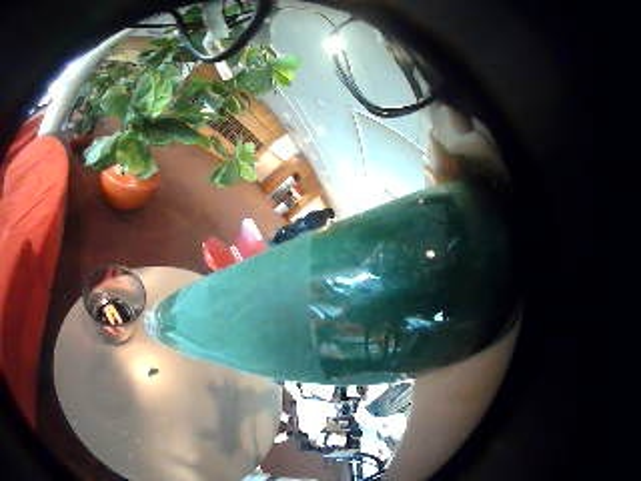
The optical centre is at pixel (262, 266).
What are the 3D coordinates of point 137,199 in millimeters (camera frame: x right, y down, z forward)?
(-1205, -667, 1130)

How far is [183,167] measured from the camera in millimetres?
2629

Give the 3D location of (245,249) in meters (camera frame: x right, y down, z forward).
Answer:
(-0.147, -0.178, 1.513)

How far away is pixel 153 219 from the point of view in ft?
4.749

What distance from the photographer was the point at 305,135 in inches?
143.19

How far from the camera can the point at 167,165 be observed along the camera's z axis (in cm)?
221.1

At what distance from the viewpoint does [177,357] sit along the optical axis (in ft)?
1.311

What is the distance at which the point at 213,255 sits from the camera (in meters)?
1.323

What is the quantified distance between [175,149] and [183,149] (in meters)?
0.456

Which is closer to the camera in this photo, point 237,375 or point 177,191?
point 237,375

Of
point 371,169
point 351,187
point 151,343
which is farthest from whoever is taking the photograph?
point 351,187

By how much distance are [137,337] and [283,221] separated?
6295mm

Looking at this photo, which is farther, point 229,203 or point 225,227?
point 229,203

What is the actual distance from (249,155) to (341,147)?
2.984 metres

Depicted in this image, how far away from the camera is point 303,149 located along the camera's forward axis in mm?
4545

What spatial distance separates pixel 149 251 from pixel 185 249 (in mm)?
434

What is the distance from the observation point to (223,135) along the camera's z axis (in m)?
4.432

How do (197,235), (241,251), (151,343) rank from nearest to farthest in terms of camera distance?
(151,343) → (241,251) → (197,235)

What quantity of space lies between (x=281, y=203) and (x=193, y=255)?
5204mm

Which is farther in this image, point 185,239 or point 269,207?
point 269,207

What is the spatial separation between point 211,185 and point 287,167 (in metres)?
3.989

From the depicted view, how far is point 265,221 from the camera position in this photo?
170.19 inches

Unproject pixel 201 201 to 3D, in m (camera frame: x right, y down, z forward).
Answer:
(-1.029, -1.158, 2.412)
